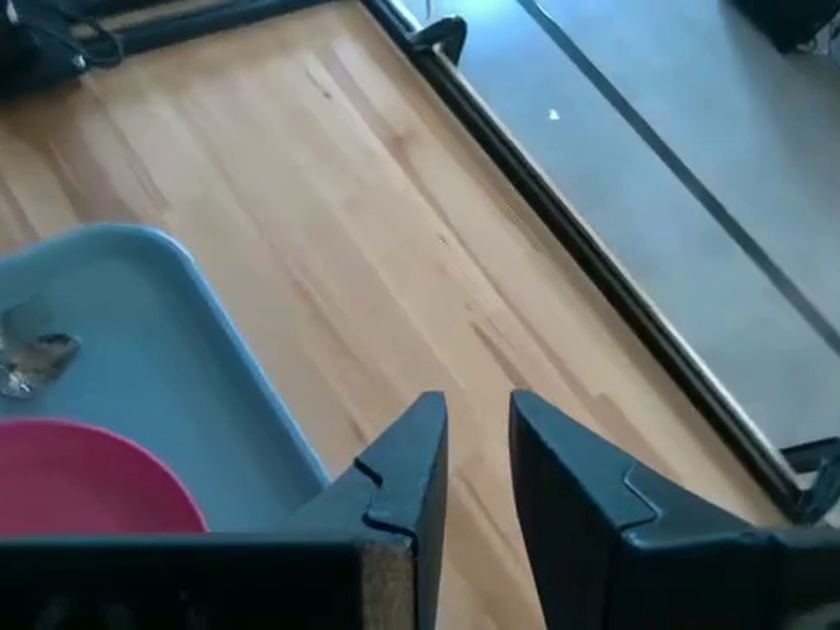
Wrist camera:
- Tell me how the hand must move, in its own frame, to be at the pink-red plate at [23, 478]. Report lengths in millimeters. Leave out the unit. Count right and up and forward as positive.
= (-280, -176, 214)
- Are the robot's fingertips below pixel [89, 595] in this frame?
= no
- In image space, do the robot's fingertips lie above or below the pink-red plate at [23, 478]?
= above
